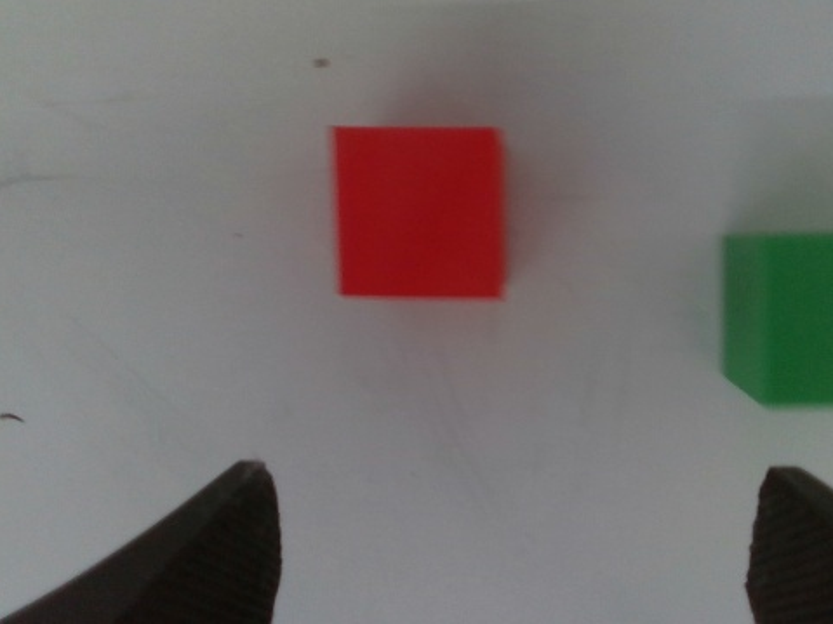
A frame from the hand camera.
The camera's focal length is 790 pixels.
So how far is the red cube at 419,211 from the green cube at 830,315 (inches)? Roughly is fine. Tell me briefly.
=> About 5 inches.
